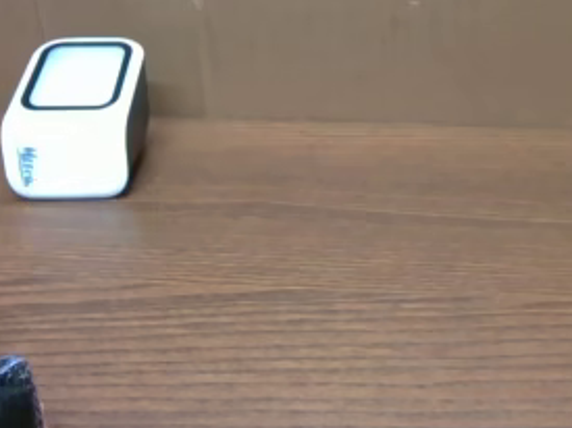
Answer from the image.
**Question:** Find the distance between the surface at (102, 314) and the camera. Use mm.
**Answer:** 410 mm

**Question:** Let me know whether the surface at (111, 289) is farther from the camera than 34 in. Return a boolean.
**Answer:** false

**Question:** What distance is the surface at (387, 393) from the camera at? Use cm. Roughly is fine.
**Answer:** 34 cm

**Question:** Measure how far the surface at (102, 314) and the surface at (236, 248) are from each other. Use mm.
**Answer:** 95 mm

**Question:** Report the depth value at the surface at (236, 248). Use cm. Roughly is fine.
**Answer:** 46 cm

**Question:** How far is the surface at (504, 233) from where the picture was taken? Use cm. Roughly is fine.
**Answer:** 46 cm

